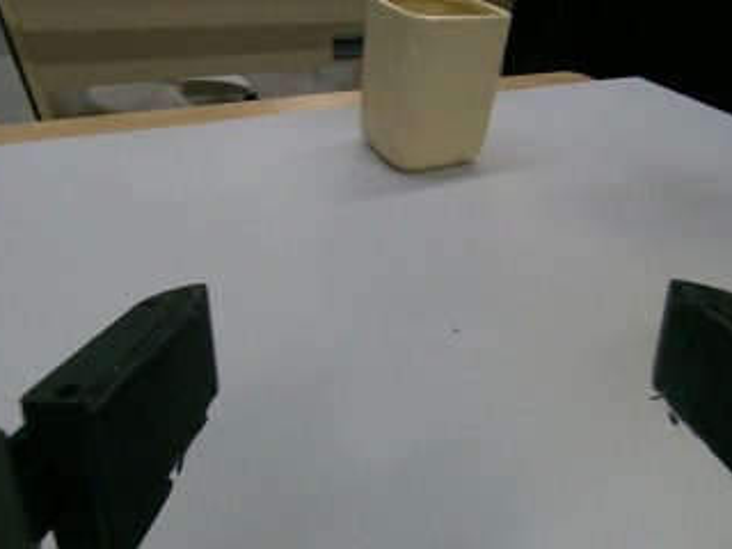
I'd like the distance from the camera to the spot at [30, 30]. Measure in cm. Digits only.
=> 113.5
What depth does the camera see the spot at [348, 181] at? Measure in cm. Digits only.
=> 36.0
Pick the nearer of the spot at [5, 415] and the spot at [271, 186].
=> spot at [5, 415]
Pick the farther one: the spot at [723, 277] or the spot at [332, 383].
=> spot at [723, 277]
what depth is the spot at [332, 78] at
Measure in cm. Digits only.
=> 204.4
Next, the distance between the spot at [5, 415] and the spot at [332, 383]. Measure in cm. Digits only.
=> 12.8
